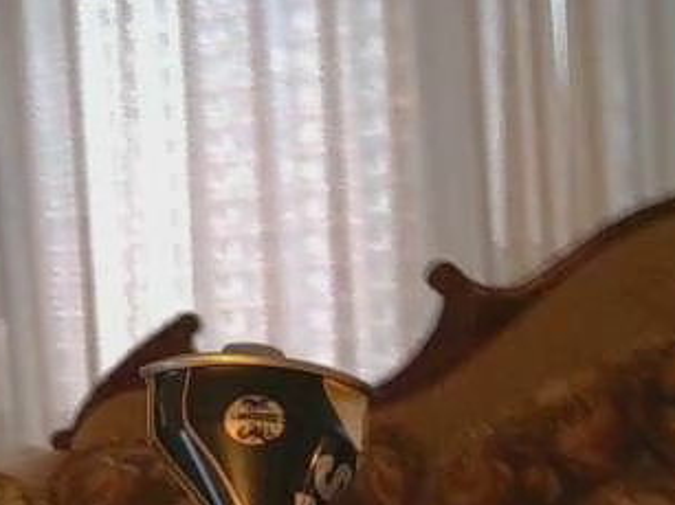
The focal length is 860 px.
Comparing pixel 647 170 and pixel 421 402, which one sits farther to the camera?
pixel 647 170

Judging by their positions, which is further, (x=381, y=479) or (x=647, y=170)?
(x=647, y=170)

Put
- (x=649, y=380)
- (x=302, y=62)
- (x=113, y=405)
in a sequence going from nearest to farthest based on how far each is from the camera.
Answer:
(x=649, y=380)
(x=113, y=405)
(x=302, y=62)

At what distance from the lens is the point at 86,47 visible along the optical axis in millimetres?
2534

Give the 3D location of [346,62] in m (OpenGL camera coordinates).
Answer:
(0.015, 0.505, -2.389)

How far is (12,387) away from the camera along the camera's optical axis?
8.430 ft

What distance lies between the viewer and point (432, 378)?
5.619 ft

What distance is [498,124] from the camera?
7.605 feet

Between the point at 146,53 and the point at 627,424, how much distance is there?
1714 millimetres

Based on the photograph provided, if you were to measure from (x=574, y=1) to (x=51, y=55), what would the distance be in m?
1.459

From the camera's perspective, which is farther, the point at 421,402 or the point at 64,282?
the point at 64,282

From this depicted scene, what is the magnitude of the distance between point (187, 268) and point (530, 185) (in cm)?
94.9

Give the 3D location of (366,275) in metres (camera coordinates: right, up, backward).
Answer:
(0.072, -0.065, -2.365)

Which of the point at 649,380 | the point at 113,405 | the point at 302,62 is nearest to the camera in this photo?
the point at 649,380

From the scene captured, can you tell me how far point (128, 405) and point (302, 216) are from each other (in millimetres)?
817

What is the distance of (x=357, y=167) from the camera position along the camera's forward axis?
237.6 cm

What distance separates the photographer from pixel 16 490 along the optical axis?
1542 mm

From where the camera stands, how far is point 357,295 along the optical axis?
2.367m

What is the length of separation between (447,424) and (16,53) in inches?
70.83

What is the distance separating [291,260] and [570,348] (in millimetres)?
975

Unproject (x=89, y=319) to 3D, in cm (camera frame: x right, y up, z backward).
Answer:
(-74.6, -20.0, -251.4)

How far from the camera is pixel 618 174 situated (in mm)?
2271

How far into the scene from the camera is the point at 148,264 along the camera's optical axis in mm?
2482
